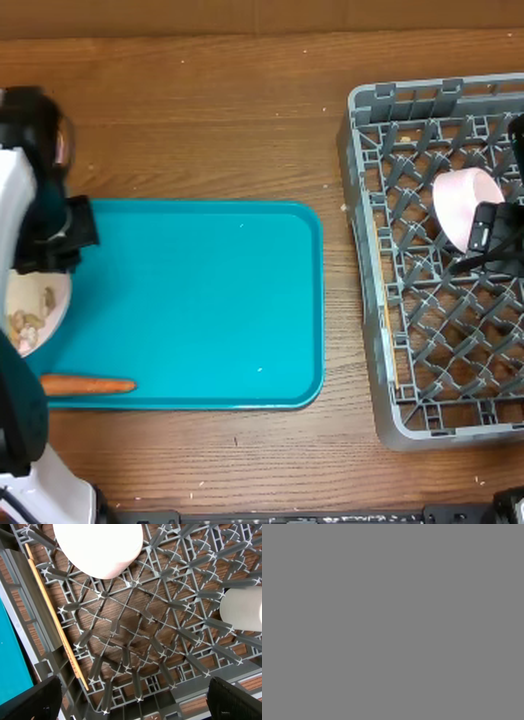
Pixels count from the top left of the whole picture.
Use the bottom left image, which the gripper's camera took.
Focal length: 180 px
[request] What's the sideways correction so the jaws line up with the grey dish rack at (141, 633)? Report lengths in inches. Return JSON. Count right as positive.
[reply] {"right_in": 0.5}
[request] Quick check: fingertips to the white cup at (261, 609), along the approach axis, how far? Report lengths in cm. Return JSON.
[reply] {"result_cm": 13.9}
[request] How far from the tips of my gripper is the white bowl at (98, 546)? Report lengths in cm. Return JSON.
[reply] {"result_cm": 16.4}
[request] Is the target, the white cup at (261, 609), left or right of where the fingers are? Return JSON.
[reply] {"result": "right"}
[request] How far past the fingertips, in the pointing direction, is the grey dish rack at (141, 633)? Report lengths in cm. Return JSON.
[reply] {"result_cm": 22.0}
